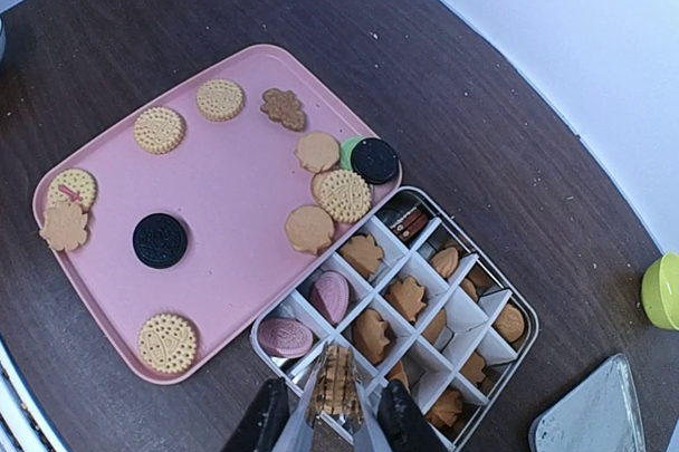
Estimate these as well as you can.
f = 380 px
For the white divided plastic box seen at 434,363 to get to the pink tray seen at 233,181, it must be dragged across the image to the left.
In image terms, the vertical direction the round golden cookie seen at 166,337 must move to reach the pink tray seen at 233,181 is up.
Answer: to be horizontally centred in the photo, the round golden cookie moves right.
